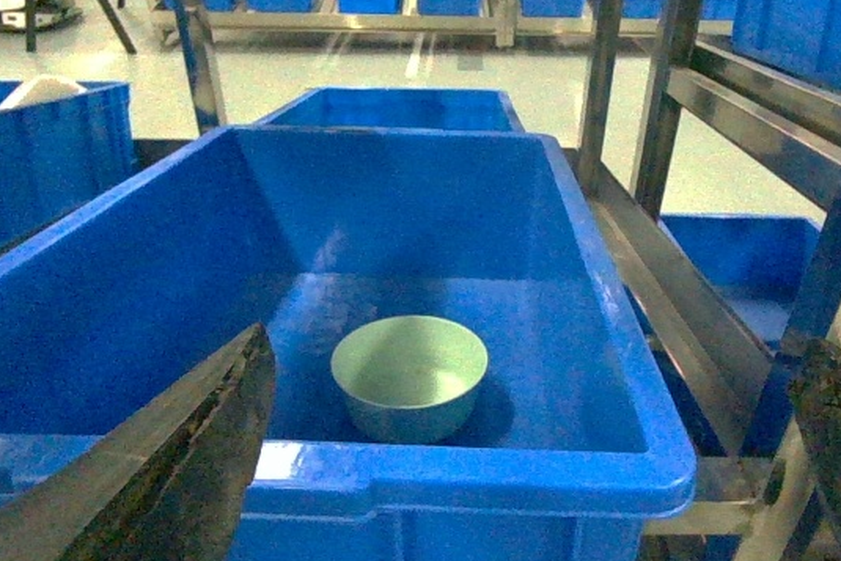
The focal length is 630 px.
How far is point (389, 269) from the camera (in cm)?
72.5
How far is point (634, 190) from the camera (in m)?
1.143
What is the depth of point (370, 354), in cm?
52.7
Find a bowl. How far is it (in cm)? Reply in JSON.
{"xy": [411, 376], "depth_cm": 53.5}
